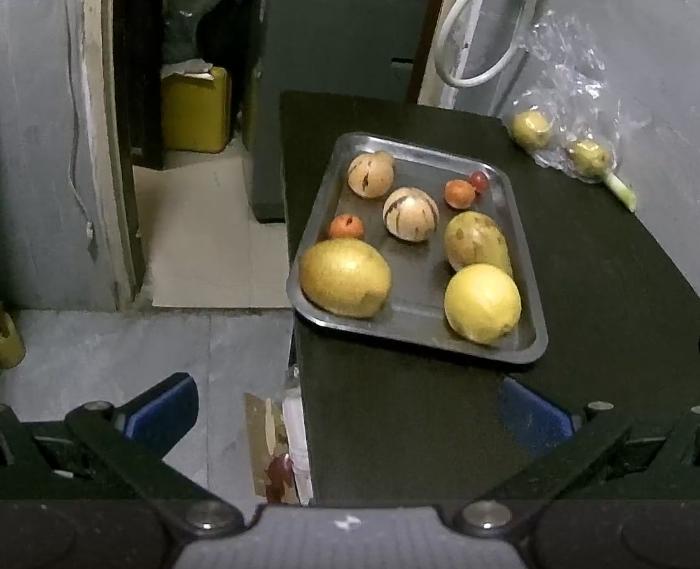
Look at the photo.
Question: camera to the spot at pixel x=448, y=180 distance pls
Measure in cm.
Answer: 53.1 centimeters.

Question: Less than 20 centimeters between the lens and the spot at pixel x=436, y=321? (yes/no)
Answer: No.

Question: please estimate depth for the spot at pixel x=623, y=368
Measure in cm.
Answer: 36.4 centimeters.

